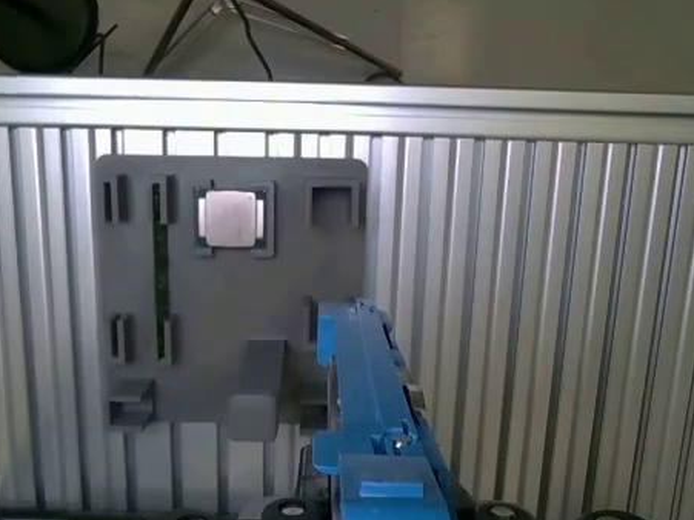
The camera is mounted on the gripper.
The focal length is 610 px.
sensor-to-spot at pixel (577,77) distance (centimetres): 127.6
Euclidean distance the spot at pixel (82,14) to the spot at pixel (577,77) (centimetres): 97.0
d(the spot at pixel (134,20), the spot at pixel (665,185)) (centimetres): 102.7
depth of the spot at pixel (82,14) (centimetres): 107.4
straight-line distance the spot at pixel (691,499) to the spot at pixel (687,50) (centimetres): 106.0
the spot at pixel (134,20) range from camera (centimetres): 116.6
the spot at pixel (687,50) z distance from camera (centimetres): 128.8
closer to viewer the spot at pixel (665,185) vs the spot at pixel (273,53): spot at pixel (665,185)
